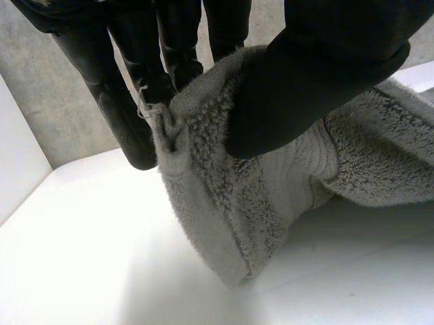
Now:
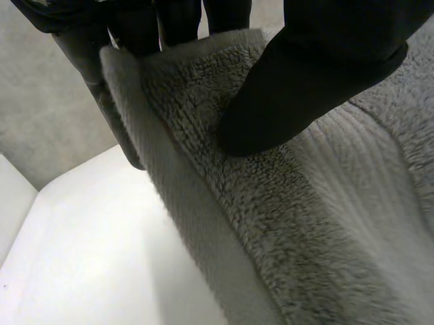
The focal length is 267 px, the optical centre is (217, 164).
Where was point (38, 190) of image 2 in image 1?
[53, 169]
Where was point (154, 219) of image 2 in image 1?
[137, 215]
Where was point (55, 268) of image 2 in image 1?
[43, 238]
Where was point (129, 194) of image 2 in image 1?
[125, 189]
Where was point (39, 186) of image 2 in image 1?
[55, 165]
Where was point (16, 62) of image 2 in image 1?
[64, 56]
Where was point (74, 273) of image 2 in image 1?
[56, 245]
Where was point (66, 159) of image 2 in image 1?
[84, 147]
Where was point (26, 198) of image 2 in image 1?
[41, 173]
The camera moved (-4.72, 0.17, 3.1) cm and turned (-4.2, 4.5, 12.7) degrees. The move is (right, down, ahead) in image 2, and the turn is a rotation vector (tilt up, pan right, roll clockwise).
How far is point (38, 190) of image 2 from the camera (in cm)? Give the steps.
Same point in image 1: (53, 169)
Lens distortion: small
With the camera's turn undone = (53, 169) rotated by (4.2, -4.5, -12.7) degrees = (27, 189)
Shift in x = 27 - 38 = -11 px
Pixels from centre = 27 - 217 = -190 px
Depth = (focal length * move right - pixels from centre * move ahead) / shift = (267 * (-4.72) - (-190) * 3.1) / (-11) = (-1260.24 - (-589)) / (-11) = -671.24 / (-11) = 61.0 cm
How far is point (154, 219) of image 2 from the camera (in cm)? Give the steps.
Same point in image 1: (137, 215)
Lens distortion: small
With the camera's turn undone = (137, 215) rotated by (4.2, -4.5, -12.7) degrees = (126, 215)
Shift in x = 126 - 154 = -28 px
Pixels from centre = 126 - 217 = -91 px
Depth = (focal length * move right - pixels from centre * move ahead) / shift = (267 * (-4.72) - (-91) * 3.1) / (-28) = (-1260.24 - (-282.1)) / (-28) = -978.14 / (-28) = 34.9 cm
